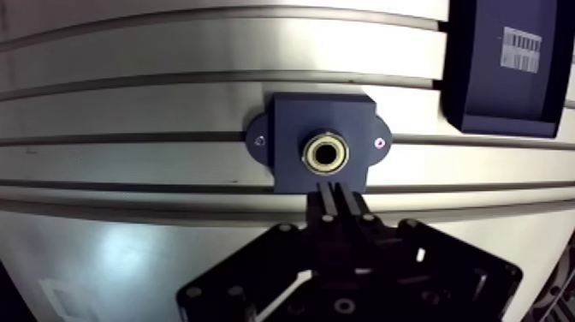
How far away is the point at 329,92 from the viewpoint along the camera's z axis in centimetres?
25.1

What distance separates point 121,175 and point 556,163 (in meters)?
0.471

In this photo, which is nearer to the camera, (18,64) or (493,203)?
(18,64)

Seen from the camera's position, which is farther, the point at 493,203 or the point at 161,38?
the point at 493,203

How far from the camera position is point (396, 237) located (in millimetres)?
121

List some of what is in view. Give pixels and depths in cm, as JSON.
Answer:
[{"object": "slotted aluminium table", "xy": [127, 103], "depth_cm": 25.3}, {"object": "white barcode label", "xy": [521, 48], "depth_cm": 22.1}, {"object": "brass-coloured bearing", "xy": [326, 152], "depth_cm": 24.3}, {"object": "dark blue tray", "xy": [505, 68], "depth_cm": 23.0}]

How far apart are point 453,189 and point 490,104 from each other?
9.4cm

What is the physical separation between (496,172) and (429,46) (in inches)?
6.07

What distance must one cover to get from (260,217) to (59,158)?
20.8cm

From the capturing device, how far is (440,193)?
292 millimetres

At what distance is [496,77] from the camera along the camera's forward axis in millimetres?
234

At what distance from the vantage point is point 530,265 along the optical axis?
329 mm

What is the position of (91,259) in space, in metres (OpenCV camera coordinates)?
(-0.202, 0.104, 0.311)

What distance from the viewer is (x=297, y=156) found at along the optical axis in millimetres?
248

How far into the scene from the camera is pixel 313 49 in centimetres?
23.6

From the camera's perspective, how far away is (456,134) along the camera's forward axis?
0.871 feet

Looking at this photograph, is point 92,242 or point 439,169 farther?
point 92,242

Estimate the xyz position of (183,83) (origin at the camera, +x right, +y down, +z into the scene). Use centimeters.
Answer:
(-7.2, -6.4, 24.8)
